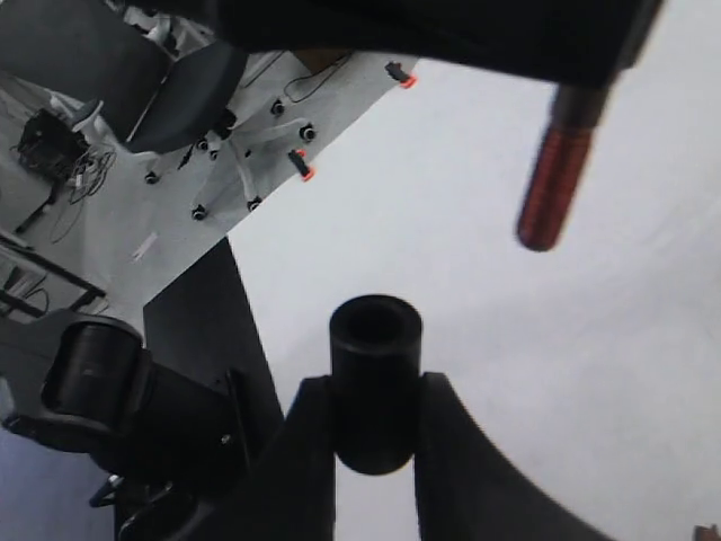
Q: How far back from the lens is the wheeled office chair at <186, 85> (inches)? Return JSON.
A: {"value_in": 88.9}
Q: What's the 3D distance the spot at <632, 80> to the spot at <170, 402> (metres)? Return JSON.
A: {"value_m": 0.477}
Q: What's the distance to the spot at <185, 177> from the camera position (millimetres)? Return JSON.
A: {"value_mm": 2879}
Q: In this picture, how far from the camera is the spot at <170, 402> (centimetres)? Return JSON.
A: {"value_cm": 47.7}
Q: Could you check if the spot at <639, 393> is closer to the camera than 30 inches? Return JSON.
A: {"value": true}
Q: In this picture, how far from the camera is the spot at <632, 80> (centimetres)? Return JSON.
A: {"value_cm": 47.2}
